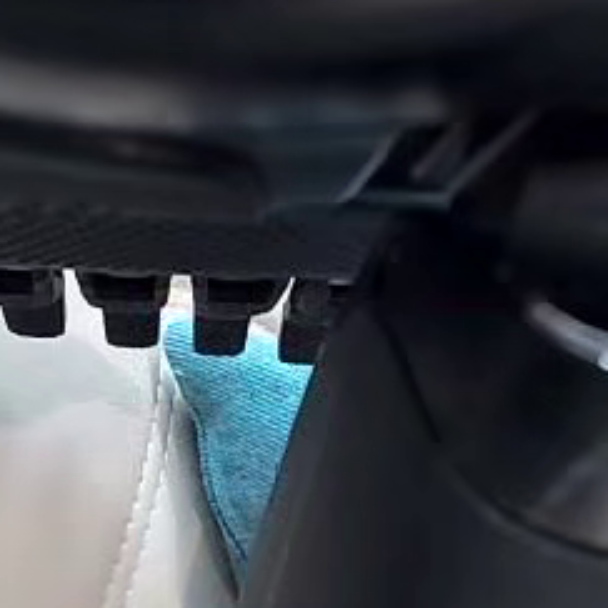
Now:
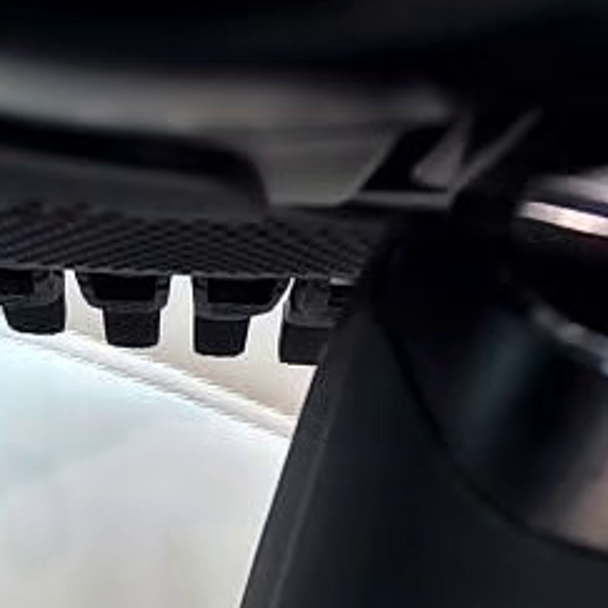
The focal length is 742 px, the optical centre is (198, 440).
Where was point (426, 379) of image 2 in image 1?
on the gripper
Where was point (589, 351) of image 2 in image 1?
on the gripper
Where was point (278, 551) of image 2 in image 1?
on the gripper
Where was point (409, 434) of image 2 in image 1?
on the gripper
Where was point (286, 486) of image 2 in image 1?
on the gripper
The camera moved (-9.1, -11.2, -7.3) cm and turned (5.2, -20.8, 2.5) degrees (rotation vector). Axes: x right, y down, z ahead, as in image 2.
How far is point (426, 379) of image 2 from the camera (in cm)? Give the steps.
In image 1: it moves with the camera, so can't triangulate
Estimated depth ≈ 5.0 cm
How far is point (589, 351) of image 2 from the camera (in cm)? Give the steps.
In image 1: it moves with the camera, so can't triangulate
Estimated depth ≈ 4.4 cm
